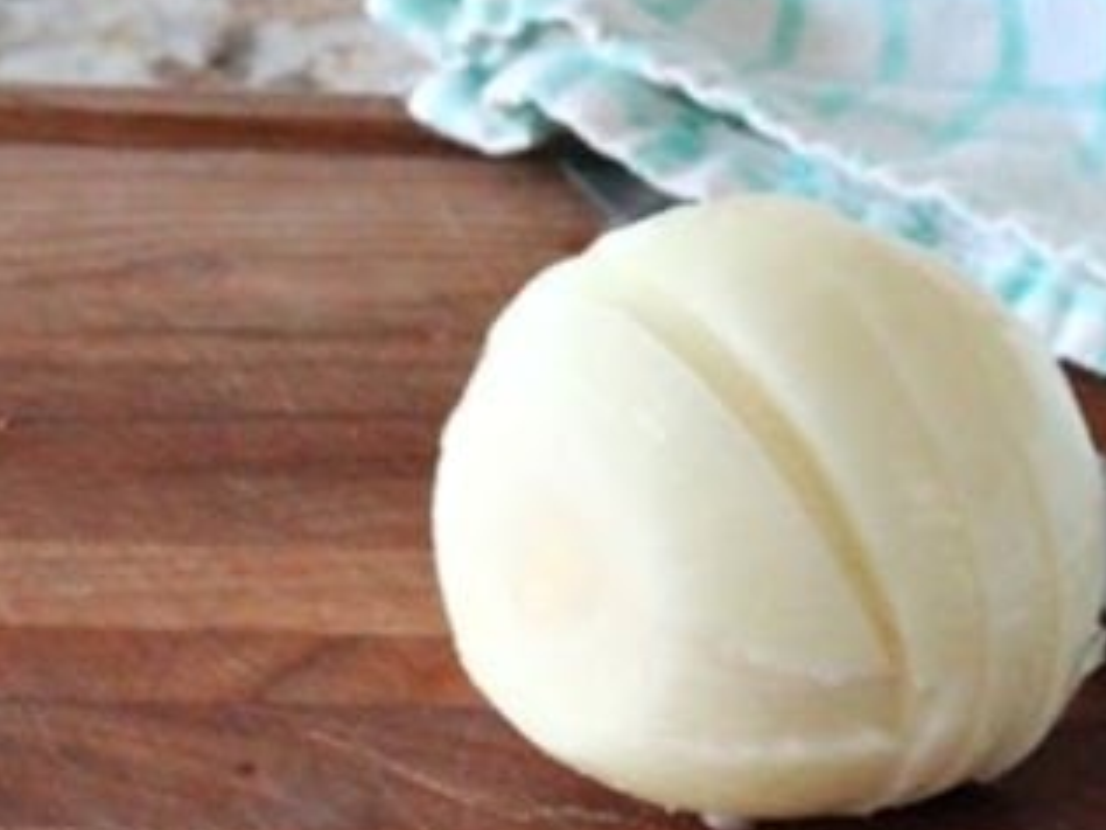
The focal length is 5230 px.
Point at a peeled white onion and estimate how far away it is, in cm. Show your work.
Pixel: (771, 520)
Opposite edges: (449, 429), (1093, 611)
Size in pixels = sqrt((1093 - 449)^2 + (611 - 429)^2) = 669 px
Physical size: about 8.1 cm
Depth = focal length * physical size / size in pixels = 5230 * 8.1 / 669 = 63.3 cm
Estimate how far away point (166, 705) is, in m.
0.660
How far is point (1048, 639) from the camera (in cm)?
64.1
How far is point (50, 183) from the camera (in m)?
0.780
